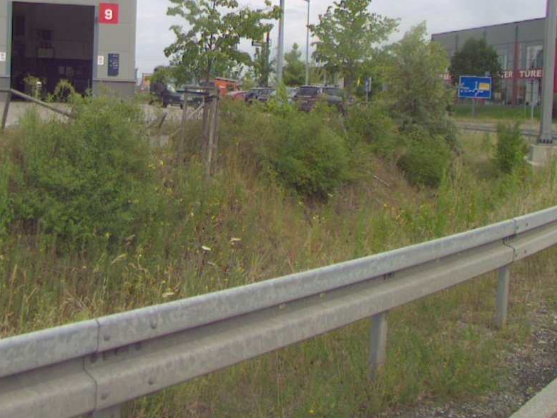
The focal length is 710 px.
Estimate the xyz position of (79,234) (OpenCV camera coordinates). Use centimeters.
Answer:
(-296, 40, 1039)

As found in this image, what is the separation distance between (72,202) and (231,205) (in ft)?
14.3

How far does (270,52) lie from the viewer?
2667 inches

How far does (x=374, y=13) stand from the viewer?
21031 millimetres

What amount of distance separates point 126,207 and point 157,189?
151 cm

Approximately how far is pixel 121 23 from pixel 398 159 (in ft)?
34.6

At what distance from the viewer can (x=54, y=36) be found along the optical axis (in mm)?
33851

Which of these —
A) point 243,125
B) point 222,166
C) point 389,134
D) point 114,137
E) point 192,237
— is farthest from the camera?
point 389,134

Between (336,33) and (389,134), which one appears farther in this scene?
(389,134)

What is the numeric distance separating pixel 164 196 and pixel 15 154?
2600 millimetres

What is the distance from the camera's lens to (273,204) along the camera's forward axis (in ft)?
47.9

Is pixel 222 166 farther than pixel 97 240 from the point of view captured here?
Yes

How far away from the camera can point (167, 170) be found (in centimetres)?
1327

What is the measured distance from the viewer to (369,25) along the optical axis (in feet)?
70.0

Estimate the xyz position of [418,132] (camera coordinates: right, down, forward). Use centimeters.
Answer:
(431, -238, 2366)

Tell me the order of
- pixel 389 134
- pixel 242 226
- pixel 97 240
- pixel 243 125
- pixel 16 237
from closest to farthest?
pixel 16 237, pixel 97 240, pixel 242 226, pixel 243 125, pixel 389 134

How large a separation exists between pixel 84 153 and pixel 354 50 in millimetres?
12932

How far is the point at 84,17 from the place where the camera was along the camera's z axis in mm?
34221

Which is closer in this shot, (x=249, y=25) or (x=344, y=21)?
(x=249, y=25)

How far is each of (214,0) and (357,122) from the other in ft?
21.9

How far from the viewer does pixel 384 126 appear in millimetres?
23684

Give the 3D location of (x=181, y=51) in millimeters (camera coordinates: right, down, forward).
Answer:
(-1950, -3081, 14175)

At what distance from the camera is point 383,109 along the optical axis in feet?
86.1
